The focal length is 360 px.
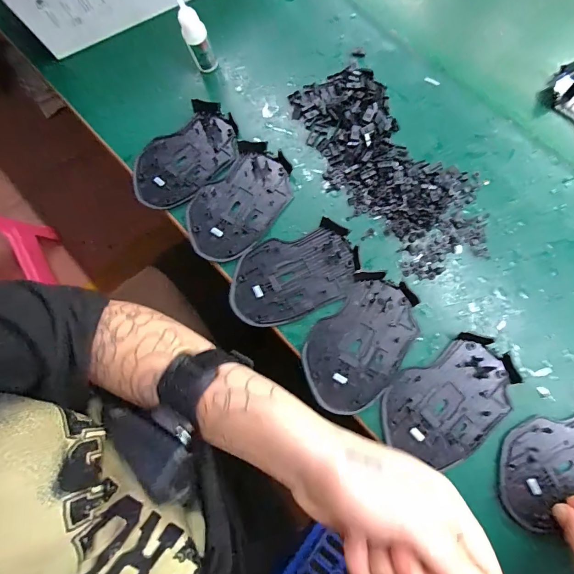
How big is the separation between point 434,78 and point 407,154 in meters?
0.098

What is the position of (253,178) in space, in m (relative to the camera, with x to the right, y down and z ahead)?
(-0.030, -0.104, 0.339)

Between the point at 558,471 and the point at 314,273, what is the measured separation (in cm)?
23.8

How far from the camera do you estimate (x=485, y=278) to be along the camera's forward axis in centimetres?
29.9

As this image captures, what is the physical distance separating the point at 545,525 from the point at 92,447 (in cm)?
32.4

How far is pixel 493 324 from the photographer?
291 mm

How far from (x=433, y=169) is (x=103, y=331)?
0.312m

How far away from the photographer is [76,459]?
251mm

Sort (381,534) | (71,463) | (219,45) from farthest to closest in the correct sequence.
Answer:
(219,45)
(71,463)
(381,534)

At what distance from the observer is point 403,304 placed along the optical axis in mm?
302

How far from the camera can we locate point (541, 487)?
0.868 feet

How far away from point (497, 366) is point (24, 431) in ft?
1.068

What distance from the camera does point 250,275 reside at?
32.5 cm

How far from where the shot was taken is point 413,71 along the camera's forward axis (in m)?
0.346

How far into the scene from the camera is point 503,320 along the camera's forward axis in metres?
0.290

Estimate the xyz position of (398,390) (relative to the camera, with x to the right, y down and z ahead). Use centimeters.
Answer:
(9.2, 8.2, 29.1)

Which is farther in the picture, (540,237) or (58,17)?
(58,17)

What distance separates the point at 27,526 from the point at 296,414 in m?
0.152

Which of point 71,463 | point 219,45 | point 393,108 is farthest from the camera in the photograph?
point 219,45

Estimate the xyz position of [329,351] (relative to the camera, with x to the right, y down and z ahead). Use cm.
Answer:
(3.7, 5.2, 30.4)

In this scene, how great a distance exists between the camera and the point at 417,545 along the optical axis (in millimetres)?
189

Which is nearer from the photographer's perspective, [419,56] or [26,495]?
[26,495]
